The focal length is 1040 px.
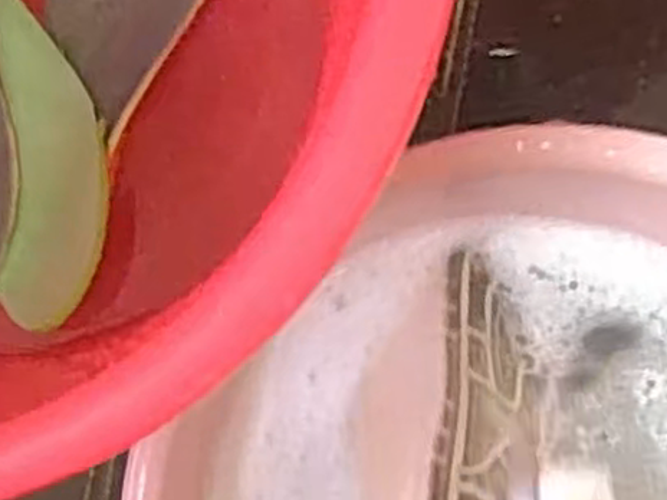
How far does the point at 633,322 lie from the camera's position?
526 mm

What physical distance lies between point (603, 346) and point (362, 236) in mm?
124

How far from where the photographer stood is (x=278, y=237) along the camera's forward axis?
0.904 ft

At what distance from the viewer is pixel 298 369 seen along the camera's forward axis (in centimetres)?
50.4

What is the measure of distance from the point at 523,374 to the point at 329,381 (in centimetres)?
8.9

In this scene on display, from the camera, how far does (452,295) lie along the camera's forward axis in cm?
49.8

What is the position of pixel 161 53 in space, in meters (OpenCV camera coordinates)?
(-0.075, -0.086, 0.451)

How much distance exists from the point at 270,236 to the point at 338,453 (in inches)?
9.72

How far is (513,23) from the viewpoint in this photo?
60.2 centimetres

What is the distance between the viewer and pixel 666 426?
1.718 ft

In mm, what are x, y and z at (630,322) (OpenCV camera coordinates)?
(135, 35, 526)

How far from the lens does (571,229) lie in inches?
20.58

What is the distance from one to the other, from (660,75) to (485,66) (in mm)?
89

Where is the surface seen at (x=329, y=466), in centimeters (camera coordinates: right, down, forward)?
(-0.3, 10.3, 50.2)

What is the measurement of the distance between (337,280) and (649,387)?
152 millimetres

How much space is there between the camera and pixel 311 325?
50.8 centimetres

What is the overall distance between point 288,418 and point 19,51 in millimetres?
214

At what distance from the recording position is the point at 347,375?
0.503m
